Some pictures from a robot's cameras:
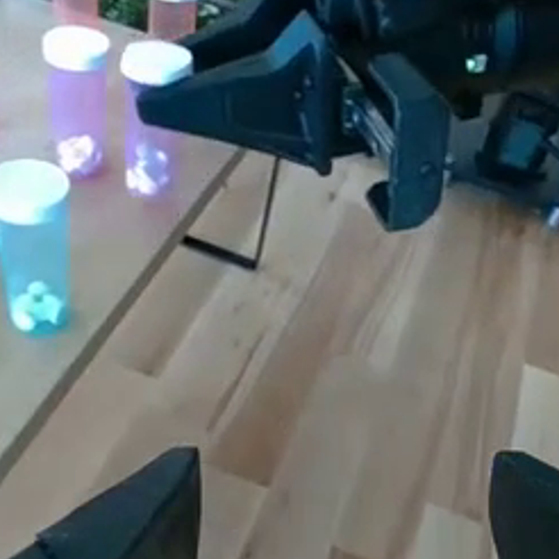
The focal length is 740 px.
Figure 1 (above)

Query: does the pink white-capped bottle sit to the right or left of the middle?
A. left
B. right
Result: A
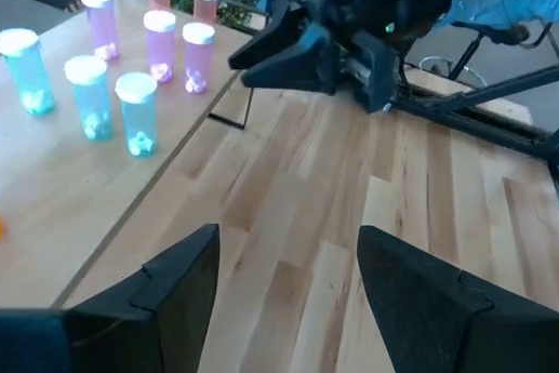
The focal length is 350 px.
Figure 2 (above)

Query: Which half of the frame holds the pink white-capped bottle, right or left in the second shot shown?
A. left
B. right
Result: A
